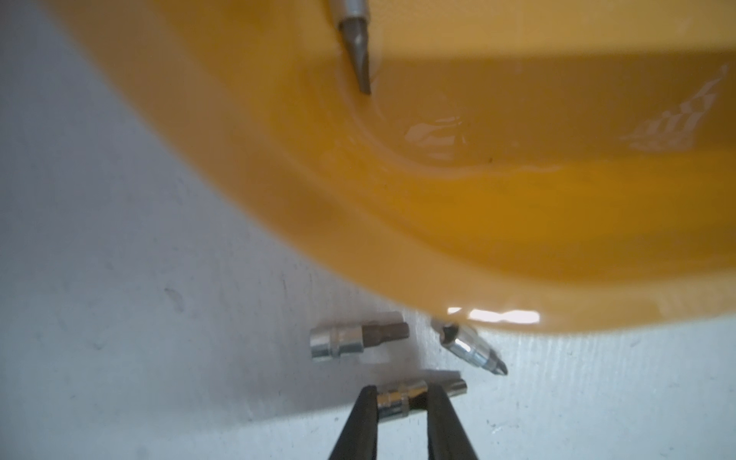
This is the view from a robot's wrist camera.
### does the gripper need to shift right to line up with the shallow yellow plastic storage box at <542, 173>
yes

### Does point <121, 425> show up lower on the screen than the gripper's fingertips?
Yes.

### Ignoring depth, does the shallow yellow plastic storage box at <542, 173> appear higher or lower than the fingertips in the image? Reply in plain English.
The shallow yellow plastic storage box at <542, 173> is higher in the image.

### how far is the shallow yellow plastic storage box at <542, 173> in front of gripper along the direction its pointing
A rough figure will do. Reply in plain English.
To be level with the shallow yellow plastic storage box at <542, 173>, the gripper must still advance 2 centimetres.

